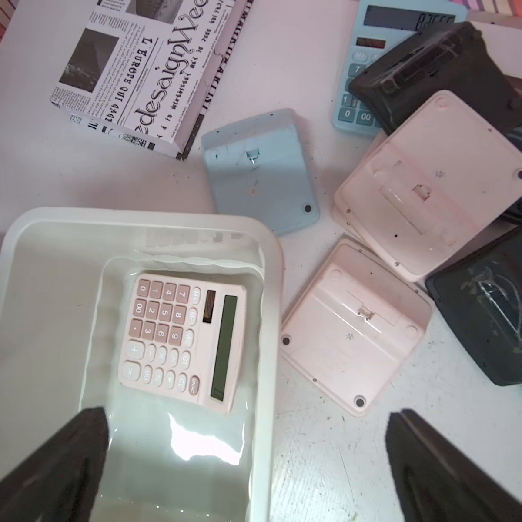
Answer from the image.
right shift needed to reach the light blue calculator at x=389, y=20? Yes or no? yes
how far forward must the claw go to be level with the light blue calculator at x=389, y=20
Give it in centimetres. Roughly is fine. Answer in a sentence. Measured along the approach axis, the fingertips are short of the light blue calculator at x=389, y=20 by 37 cm.
